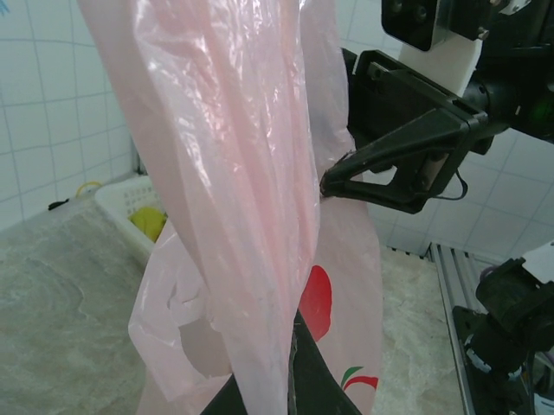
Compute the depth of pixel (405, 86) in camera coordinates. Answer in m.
0.21

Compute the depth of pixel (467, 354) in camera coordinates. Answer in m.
0.47

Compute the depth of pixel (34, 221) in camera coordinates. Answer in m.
0.61

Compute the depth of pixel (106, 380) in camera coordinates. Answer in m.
0.37

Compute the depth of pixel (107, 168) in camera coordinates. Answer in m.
0.79

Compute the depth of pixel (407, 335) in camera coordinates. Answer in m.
0.49

